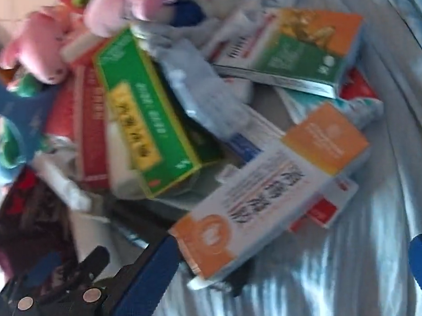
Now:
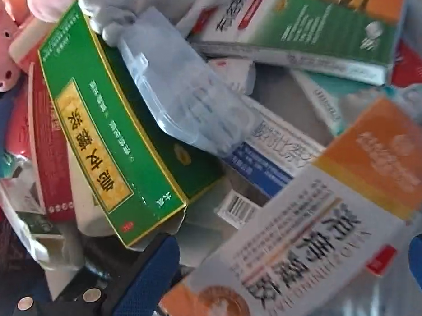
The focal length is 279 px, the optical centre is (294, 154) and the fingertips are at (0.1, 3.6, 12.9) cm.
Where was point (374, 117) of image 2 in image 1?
[318, 114]
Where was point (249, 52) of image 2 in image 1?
[247, 74]
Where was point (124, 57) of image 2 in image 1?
[164, 69]
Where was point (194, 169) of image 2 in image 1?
[204, 148]
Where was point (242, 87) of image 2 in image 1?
[241, 97]
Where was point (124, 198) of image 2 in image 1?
[155, 163]
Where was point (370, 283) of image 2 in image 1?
[322, 240]
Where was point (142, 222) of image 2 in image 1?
[166, 179]
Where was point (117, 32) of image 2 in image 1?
[161, 52]
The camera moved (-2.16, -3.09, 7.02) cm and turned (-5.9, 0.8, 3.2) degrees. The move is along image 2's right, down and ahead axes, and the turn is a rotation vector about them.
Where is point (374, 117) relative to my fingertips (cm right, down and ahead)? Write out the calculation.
In image 1: (318, 114)
Lens distortion: small
With the camera's turn undone = (318, 114) rotated by (5.9, -0.8, -3.2) degrees = (311, 83)
Disparity in x = 311 - 374 = -63 px
Pixels from centre = 311 - 294 = 17 px
Depth = (focal length · move right - pixels from centre · move ahead) / disparity = (279 · (-2.16) - 17 · 7.02) / (-63) = (-602.64 - 119.34) / (-63) = -721.98 / (-63) = 11.5 cm
Right of the camera = (x - centre x) · depth / focal length = (374 - 294) · 11.5 / 279 = 3.3 cm
Down from the camera = (y - centre y) · depth / focal length = (117 - 154) · 11.5 / 279 = -1.5 cm
Offset = (right, down, depth) - fingertips = (3.3, -1.5, 11.5) - (0.1, 3.6, 12.9) = (3.2, -5.1, -1.4) cm
Would the fingertips close on that exact spot? no
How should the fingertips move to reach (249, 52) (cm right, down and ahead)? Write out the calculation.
In image 1: (247, 74)
Lens distortion: too large to triangulate
Estimated depth ≈ 15.5 cm
Right of the camera ≈ -2.7 cm
Down from the camera ≈ -6.0 cm
Offset = (right, down, depth) - fingertips = (-2.7, -6.0, 15.5) - (0.1, 3.6, 12.9) = (-2.8, -9.6, 2.6) cm
Would the fingertips close on that exact spot? no
